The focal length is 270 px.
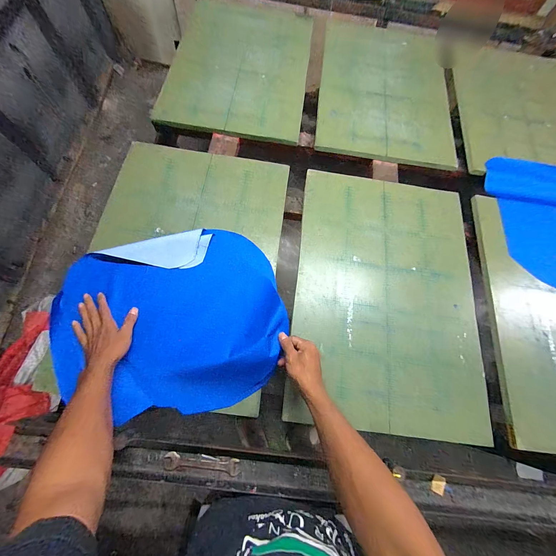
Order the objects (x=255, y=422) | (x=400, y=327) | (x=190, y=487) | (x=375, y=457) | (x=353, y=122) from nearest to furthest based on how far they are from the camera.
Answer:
(x=375, y=457)
(x=190, y=487)
(x=255, y=422)
(x=400, y=327)
(x=353, y=122)

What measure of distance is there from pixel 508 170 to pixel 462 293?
54.6 cm

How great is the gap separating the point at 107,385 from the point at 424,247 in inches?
30.48

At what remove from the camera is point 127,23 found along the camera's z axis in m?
1.667

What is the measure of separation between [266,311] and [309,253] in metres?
0.182

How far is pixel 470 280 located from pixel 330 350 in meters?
0.410

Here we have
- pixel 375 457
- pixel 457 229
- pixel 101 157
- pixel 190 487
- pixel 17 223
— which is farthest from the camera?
pixel 101 157

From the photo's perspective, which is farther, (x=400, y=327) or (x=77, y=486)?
(x=400, y=327)

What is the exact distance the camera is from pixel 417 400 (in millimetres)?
582

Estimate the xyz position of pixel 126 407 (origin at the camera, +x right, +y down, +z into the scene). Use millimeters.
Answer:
(-282, 241, 496)

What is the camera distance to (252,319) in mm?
603

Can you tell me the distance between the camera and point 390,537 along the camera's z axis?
0.298m

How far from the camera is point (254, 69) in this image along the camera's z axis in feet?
2.913

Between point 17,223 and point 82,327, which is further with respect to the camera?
point 17,223

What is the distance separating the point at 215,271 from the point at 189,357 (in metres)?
0.203

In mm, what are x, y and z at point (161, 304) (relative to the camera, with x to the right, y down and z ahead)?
(-268, 61, 612)

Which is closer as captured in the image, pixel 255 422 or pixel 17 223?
pixel 255 422

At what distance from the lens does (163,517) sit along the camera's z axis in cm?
43.4

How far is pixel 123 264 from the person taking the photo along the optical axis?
0.608 metres

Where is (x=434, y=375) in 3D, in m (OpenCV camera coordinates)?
(0.354, 0.221, 0.602)

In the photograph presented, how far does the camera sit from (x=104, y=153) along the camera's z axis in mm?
1799

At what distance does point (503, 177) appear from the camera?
89.7cm

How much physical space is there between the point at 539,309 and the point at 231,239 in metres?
0.774
